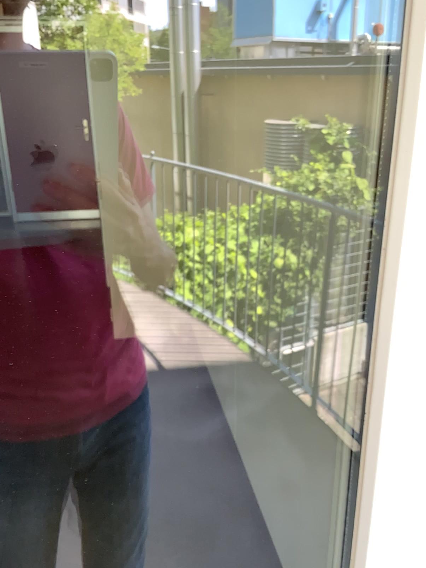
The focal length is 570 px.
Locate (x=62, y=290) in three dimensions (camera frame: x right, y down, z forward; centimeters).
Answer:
(-25, 1, 96)

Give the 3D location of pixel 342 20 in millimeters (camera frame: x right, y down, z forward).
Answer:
(241, -488, 1060)

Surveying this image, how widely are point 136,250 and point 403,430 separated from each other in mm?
577

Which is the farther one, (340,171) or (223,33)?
(223,33)

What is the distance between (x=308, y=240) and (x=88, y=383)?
0.65 meters

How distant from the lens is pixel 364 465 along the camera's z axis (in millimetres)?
444

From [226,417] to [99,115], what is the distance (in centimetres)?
190

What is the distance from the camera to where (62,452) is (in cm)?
106

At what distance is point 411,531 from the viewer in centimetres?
46

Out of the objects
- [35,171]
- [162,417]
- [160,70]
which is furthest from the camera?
[160,70]

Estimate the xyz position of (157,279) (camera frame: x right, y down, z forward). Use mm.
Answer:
(-98, -7, 1008)

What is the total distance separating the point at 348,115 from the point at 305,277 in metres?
0.46

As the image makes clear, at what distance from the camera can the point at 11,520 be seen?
1.08 meters

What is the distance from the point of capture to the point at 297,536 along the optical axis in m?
1.55

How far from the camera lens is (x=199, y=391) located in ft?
9.72

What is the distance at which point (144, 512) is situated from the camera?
6.71 feet

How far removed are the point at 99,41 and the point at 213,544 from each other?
1.96 m

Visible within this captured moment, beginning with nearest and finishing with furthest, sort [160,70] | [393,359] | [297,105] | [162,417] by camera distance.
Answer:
[393,359], [297,105], [162,417], [160,70]

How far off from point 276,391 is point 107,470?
75 cm

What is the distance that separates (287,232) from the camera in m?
1.56

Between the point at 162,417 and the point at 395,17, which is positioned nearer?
the point at 395,17

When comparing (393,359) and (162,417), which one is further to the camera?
(162,417)

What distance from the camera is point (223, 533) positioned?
80.1 inches
